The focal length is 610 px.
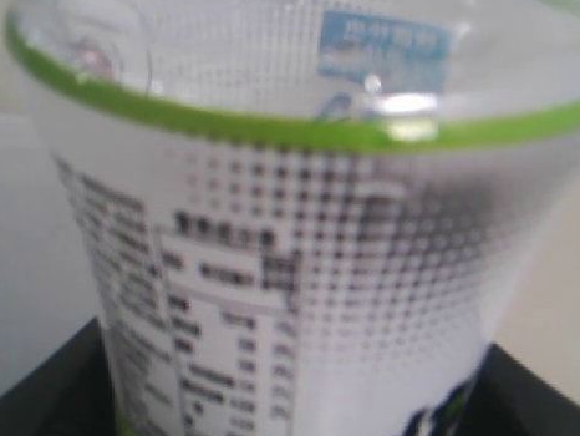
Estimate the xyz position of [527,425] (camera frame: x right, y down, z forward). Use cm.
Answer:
(3.0, 2.6, 8.0)

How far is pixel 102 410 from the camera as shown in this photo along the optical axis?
100 millimetres

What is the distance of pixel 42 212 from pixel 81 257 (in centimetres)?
3.4

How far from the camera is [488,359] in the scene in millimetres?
98

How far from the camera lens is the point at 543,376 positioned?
0.795ft

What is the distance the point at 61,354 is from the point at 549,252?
0.28 meters

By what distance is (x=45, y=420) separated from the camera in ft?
0.26

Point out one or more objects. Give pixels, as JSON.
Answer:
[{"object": "label", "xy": [286, 435]}]

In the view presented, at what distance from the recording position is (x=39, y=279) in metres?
0.23

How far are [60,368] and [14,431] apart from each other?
0.66 inches

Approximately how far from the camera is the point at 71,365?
0.09m

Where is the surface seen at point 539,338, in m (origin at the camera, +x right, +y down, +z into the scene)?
(0.102, 0.049, 0.260)

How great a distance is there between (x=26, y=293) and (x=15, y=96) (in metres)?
0.16

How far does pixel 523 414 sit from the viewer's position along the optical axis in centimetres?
8.3

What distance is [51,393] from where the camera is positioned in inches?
3.42
